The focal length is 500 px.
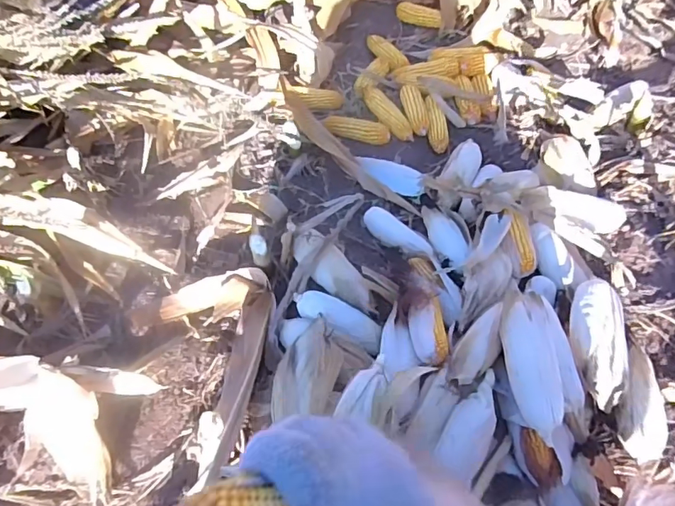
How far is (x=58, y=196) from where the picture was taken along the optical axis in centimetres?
105.3

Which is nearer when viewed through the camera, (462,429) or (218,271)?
(462,429)

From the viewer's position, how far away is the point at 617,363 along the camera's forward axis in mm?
753

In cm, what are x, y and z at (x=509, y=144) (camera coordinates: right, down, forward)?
(40.7, -25.6, 117.4)

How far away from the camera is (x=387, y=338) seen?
2.693 ft

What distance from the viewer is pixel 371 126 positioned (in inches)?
47.47

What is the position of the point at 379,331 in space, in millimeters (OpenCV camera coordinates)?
(73, 135, 854)

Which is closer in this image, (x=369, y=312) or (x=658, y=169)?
(x=369, y=312)

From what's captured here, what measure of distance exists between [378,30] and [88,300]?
1.139 meters

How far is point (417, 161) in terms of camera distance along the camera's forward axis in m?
1.173

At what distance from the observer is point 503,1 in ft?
5.026

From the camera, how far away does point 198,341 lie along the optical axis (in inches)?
35.97

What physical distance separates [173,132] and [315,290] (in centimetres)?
62.7

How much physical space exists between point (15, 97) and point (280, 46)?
63.1cm

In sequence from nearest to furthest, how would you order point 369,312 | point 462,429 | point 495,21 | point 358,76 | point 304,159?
point 462,429 < point 369,312 < point 304,159 < point 358,76 < point 495,21

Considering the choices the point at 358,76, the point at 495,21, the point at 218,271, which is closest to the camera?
the point at 218,271

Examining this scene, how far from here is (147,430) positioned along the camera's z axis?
2.725 feet

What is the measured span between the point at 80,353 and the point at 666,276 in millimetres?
1101

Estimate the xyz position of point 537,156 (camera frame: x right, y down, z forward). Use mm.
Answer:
(470, -225, 1162)

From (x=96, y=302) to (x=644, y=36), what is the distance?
1596 mm

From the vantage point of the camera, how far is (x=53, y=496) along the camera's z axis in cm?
77.7

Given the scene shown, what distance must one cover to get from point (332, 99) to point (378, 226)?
42.1 centimetres

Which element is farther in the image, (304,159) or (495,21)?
(495,21)
